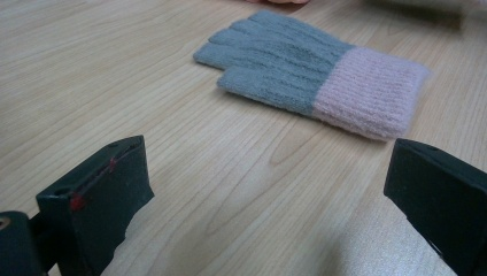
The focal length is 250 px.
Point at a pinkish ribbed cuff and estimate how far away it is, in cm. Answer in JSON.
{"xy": [365, 99], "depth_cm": 14.8}
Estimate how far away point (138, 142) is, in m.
0.08
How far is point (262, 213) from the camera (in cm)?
12.1
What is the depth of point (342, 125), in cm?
15.0
